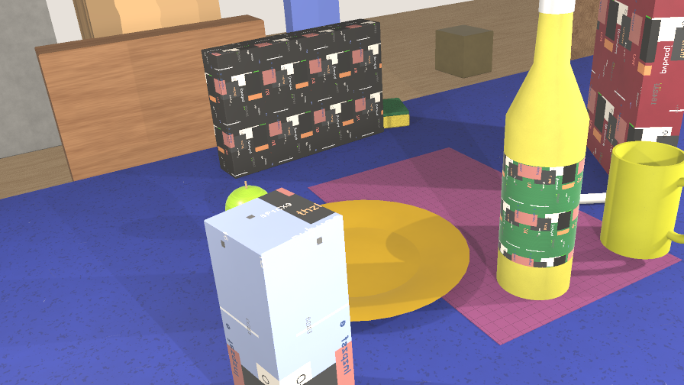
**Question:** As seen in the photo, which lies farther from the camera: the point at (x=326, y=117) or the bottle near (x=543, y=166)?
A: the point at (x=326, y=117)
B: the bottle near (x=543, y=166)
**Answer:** A: the point at (x=326, y=117)

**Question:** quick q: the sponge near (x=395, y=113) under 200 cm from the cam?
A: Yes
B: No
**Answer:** A: Yes

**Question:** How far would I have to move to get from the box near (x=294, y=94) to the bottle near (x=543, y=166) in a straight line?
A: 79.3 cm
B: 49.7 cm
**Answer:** B: 49.7 cm

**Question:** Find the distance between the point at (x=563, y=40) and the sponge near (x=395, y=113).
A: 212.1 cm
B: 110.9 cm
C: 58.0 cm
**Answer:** C: 58.0 cm

